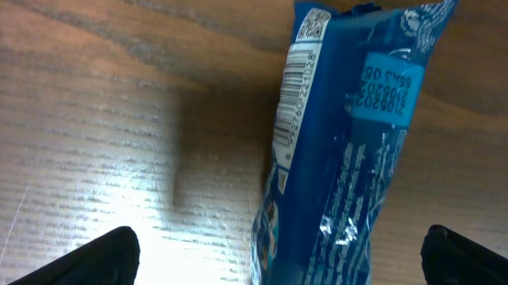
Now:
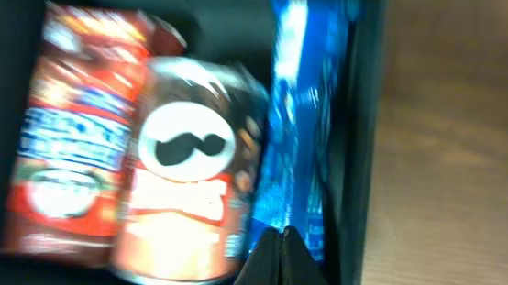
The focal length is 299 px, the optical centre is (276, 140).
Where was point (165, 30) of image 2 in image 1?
out of view
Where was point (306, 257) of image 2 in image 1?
on the gripper
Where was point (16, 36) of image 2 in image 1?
out of view
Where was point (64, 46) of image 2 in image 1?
out of view
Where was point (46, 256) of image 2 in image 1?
out of view
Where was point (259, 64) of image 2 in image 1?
out of view
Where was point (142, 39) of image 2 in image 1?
out of view
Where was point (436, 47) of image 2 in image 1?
out of view
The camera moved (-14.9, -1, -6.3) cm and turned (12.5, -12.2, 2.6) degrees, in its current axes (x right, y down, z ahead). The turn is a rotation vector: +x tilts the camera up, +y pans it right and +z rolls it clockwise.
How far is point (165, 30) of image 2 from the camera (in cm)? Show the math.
Match in image 1: out of view, so can't triangulate
Estimated depth ≈ 18.2 cm
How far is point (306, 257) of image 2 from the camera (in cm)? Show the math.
Match in image 1: it moves with the camera, so can't triangulate
Estimated depth ≈ 7.4 cm
